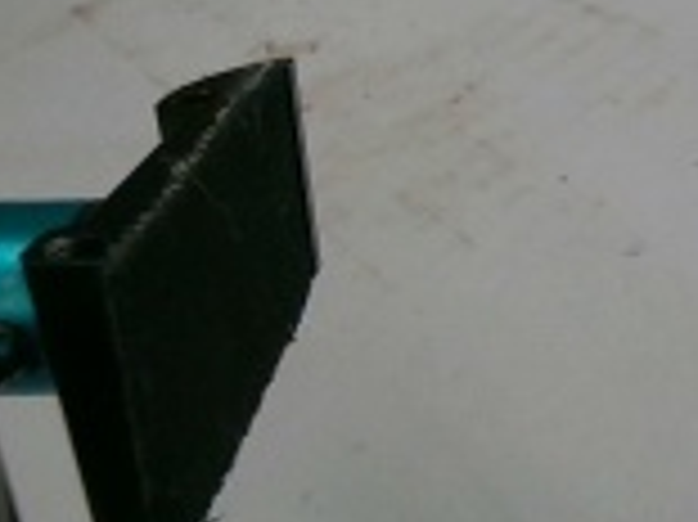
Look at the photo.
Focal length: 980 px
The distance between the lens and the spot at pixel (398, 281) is 24.2 centimetres.
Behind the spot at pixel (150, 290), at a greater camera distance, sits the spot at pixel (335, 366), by 14.7 centimetres.
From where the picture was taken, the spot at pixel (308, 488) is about 20.9 centimetres away.
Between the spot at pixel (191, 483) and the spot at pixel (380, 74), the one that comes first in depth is the spot at pixel (191, 483).
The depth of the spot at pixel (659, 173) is 25.1 centimetres.
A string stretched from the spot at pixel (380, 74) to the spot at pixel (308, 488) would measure 13.8 centimetres.
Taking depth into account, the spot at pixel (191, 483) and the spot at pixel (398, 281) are 15.6 centimetres apart.
